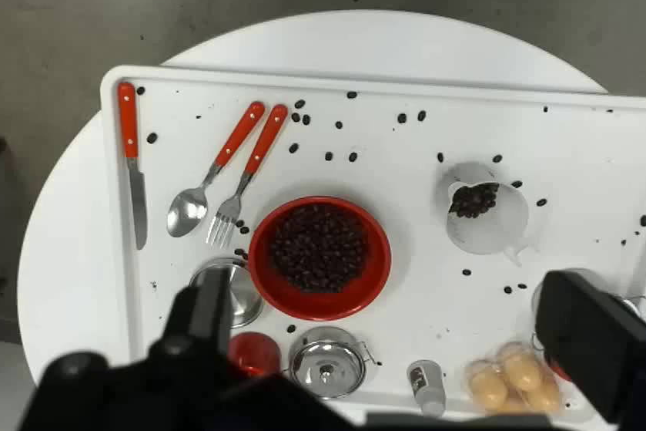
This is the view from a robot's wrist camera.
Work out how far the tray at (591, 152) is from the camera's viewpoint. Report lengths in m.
0.630 m.
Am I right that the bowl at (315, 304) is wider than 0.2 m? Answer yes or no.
No
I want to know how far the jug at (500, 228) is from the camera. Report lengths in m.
Roughly 0.674 m from the viewpoint.
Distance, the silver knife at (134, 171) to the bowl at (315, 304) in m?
Just about 0.273 m.
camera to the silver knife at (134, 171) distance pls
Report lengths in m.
Roughly 0.682 m from the viewpoint.
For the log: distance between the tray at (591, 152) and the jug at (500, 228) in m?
Looks like 0.127 m.
